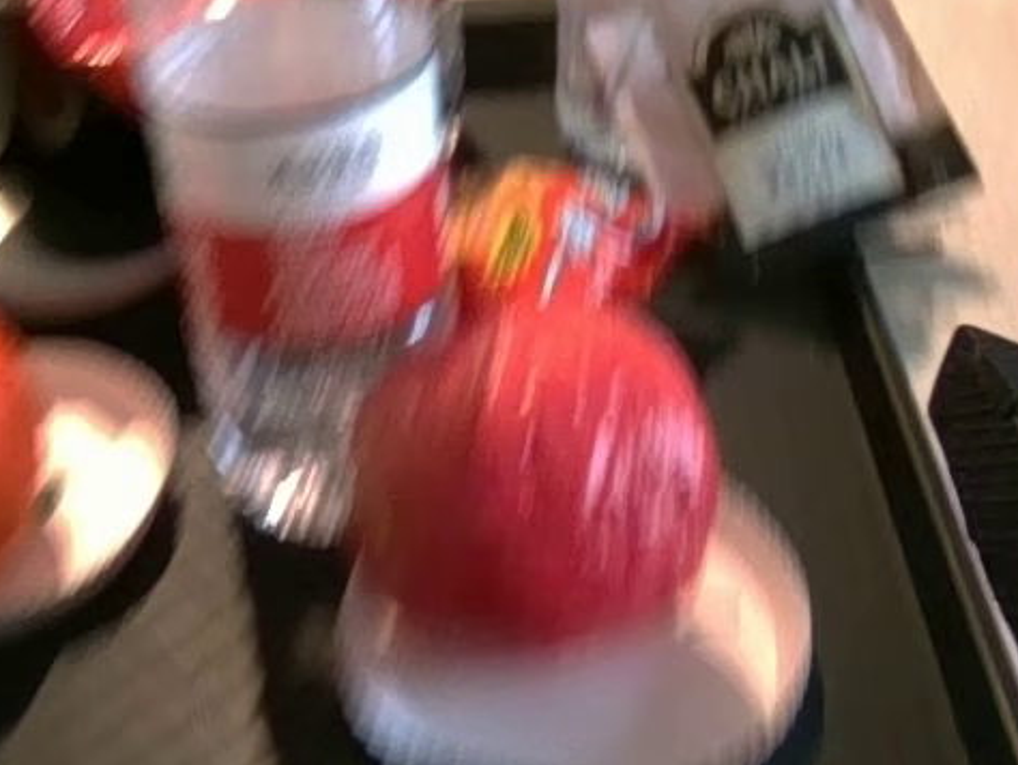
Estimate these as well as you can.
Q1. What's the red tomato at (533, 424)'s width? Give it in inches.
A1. 3.0 inches

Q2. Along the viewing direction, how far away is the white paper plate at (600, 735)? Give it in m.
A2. 0.320 metres

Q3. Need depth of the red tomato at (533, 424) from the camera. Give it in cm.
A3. 28.3 centimetres

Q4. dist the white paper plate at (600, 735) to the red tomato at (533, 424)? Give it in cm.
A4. 8.3 centimetres

